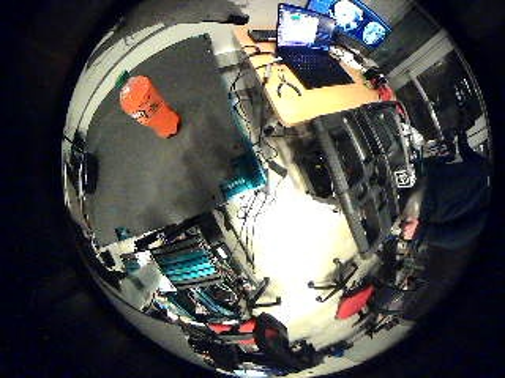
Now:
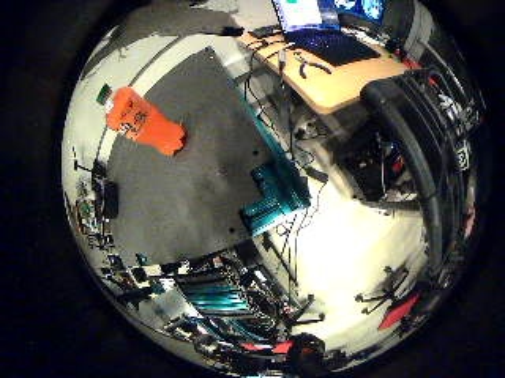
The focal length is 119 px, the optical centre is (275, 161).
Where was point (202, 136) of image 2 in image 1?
[195, 127]
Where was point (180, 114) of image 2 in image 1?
[175, 101]
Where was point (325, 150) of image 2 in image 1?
[289, 149]
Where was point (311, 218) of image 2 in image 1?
[269, 205]
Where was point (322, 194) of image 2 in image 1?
[280, 186]
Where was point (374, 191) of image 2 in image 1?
[324, 189]
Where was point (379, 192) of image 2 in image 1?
[327, 191]
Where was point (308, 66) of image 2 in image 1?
[285, 86]
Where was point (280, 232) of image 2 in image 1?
[239, 215]
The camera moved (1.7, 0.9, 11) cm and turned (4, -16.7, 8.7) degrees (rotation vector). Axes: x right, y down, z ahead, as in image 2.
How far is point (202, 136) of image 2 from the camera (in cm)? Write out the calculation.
Match in image 1: (195, 127)
Lens distortion: too large to triangulate
Estimated depth ≈ 22.2 cm
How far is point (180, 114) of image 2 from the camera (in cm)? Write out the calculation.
Match in image 1: (175, 101)
Lens distortion: too large to triangulate
Estimated depth ≈ 25.7 cm
